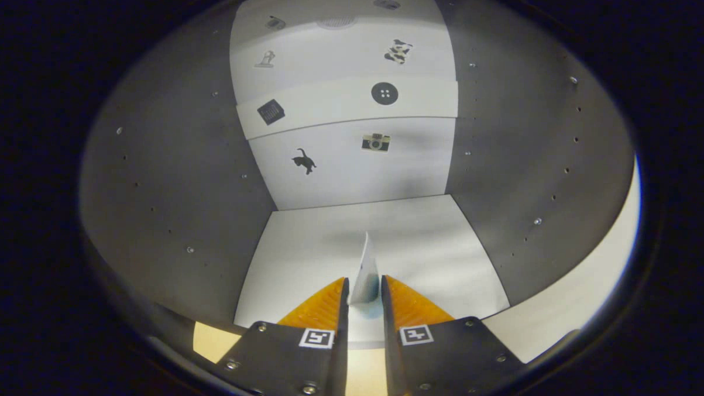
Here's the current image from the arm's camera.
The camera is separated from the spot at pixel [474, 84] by 18.0 centimeters.
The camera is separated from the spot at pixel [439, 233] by 25.5 centimeters.
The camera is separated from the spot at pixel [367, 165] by 32.4 centimeters.
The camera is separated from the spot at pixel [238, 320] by 16.0 centimeters.
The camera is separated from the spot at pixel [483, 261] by 19.6 centimeters.
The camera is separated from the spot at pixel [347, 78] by 23.3 centimeters.
